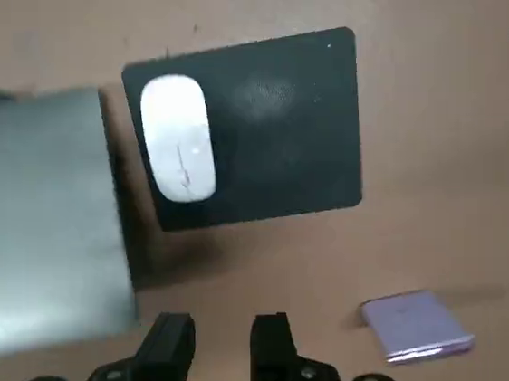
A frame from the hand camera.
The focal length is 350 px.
A ruler laid along the white mouse at (179, 148) would read about 11.2 cm.
The white mouse at (179, 148) measures 5.6 cm across.
A string stretched from the white mouse at (179, 148) to the small lilac phone at (417, 327) would measure 27.4 cm.
Seen from the camera, the small lilac phone at (417, 327) lies at a depth of 32.5 cm.
